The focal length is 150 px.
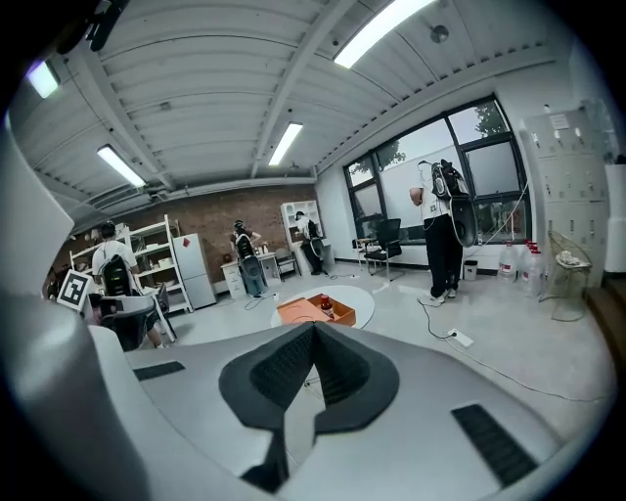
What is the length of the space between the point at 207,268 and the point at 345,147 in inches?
167.07

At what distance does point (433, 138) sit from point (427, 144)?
153mm

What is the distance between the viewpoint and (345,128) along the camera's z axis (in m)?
2.46

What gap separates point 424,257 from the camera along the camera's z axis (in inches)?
90.03

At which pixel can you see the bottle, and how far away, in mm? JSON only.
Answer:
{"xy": [325, 302], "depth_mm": 558}

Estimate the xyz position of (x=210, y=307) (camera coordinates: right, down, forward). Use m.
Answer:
(-2.134, 1.205, 2.591)

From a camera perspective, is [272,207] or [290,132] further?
[272,207]

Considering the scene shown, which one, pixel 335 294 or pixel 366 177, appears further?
pixel 366 177

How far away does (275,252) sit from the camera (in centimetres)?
351.2

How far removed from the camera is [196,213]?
304.9 cm

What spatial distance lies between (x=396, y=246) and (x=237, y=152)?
3.54 meters

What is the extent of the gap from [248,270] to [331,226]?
2615 millimetres

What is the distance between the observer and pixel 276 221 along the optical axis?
13.312 feet

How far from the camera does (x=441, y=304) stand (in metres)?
1.27

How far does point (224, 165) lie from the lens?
2.83m

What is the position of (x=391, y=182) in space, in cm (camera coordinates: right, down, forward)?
(166.1, -143.3, 277.5)

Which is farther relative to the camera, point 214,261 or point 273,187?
point 273,187

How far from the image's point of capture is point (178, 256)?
2.40 m
